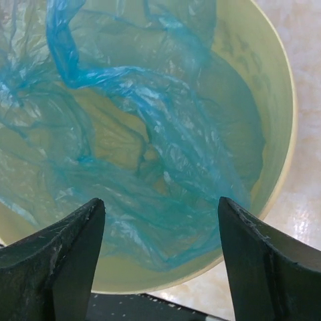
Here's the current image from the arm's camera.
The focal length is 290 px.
**For the next grasp on the bin at (281, 100), shift left or shift right?**
To reach the bin at (281, 100), the hand has to go right.

**How far does the hand have to reach forward to get level with the bin at (281, 100)? No need to be exact.**
Along where the gripper points, the separation between its tips and the bin at (281, 100) is 65 millimeters.

